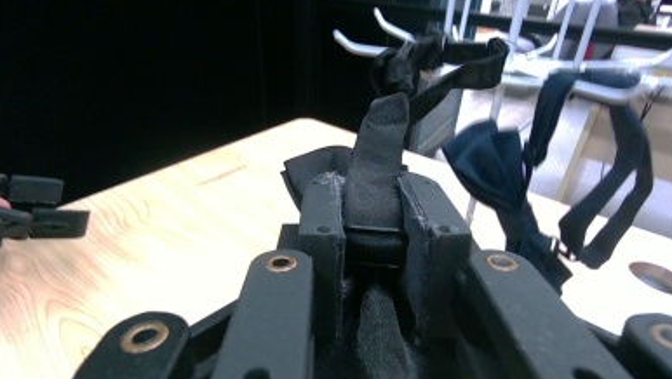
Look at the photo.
Q: Which is nearest the camera out of the spot at (56, 113) and the spot at (263, 272)?
A: The spot at (263, 272) is closer.
Q: How far off is the spot at (127, 73) from whoever took this picture?
A: It's roughly 106.3 cm from the lens.
Q: For this image, determine the depth of the spot at (362, 332).
A: That's 8.3 cm.
Q: From this vantage point, how far off is the spot at (321, 126)?
A: 66.9 cm.
Q: Which is at a greater distance from the camera, the spot at (112, 66) or the spot at (634, 285)?
A: the spot at (112, 66)
